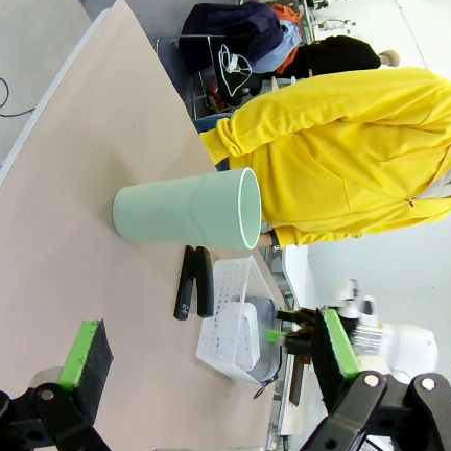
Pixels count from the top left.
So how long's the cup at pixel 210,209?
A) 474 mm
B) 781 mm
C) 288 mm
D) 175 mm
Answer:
D
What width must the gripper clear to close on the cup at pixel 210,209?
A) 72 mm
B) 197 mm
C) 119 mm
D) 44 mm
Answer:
A
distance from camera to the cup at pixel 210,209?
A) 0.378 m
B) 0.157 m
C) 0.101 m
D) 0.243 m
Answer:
A
